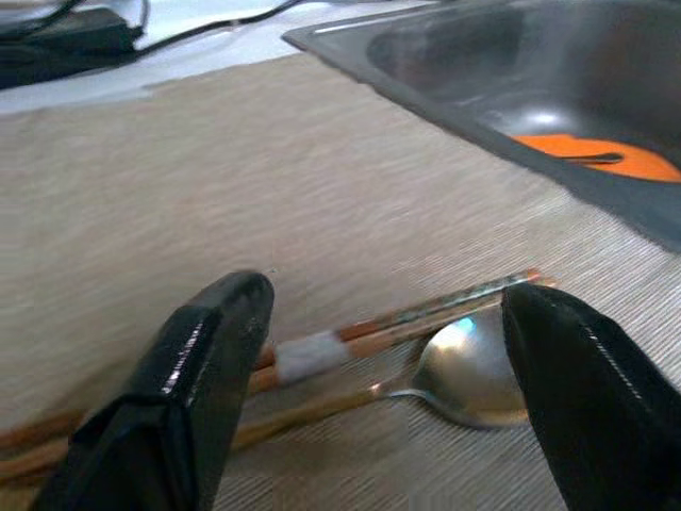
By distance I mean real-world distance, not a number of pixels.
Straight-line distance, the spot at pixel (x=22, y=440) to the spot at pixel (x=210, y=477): 98 mm.
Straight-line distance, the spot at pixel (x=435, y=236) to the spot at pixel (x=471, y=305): 45 mm.
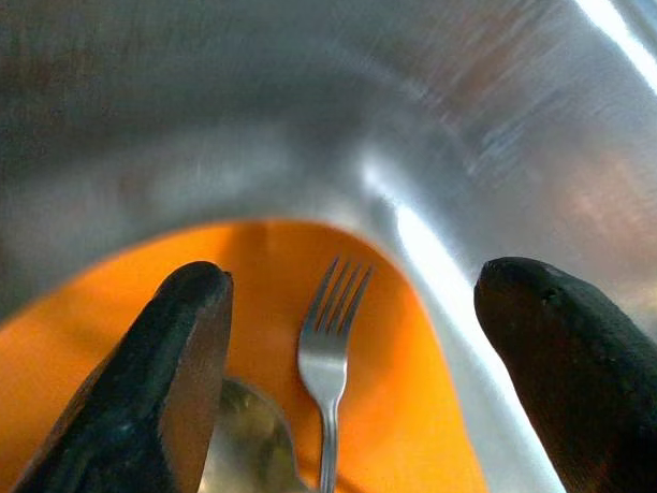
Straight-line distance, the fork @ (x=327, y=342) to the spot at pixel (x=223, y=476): 65 mm.
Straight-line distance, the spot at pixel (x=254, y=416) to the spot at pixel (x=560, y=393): 108 mm.
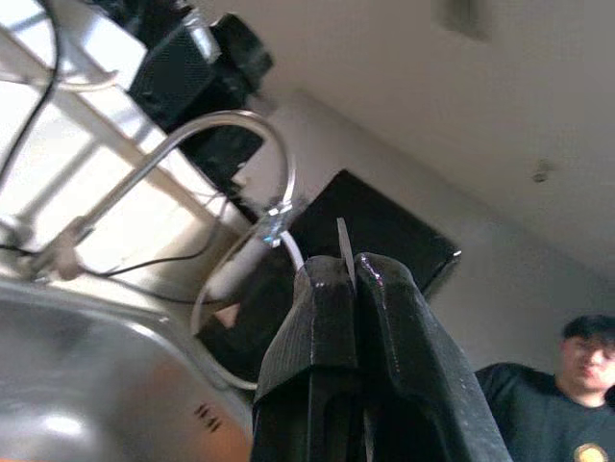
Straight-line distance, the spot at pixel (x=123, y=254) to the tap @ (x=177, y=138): 262 mm.
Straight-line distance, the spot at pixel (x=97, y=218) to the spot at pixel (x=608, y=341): 1210 mm.
